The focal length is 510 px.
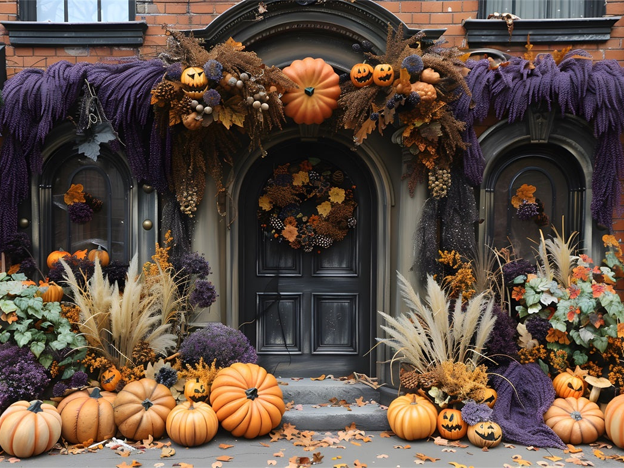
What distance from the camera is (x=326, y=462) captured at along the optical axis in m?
4.08

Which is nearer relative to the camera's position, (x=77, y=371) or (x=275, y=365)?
(x=77, y=371)

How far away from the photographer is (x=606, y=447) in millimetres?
4370

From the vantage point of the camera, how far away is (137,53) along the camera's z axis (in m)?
5.41

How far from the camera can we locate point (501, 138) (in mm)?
5297

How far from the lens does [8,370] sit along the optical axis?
4317 mm

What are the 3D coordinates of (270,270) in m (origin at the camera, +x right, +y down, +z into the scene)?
(-0.46, 0.41, 5.68)

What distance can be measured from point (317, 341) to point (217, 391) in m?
1.56

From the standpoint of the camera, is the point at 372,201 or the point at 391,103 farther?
the point at 372,201

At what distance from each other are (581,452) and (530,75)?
11.4ft

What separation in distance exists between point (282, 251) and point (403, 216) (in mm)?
1386

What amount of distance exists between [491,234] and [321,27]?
8.97 ft

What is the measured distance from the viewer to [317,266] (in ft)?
18.6

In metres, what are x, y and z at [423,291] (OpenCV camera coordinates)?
(1.14, 0.59, 5.24)

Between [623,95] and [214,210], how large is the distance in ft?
13.5

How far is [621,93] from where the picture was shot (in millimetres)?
4939

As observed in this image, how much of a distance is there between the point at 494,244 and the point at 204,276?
3.05 metres

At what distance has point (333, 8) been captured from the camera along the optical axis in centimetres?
492

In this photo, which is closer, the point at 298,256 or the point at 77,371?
the point at 77,371

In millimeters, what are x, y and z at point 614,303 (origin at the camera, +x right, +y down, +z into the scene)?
(2753, 637, 4716)

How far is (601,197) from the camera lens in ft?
16.9
